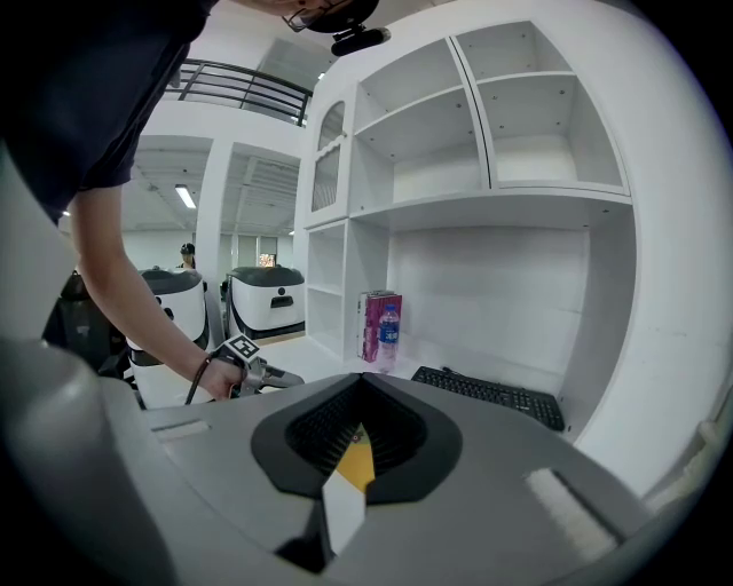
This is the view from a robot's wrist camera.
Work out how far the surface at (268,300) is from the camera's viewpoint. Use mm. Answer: Roughly 1038mm.
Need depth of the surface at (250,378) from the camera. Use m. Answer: Roughly 0.264m.
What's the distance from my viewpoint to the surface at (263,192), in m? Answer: Roughly 2.627m.
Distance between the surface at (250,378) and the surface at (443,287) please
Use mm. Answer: Roughly 622mm.
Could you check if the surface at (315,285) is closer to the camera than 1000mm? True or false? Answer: True.
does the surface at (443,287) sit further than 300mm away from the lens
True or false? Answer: True.
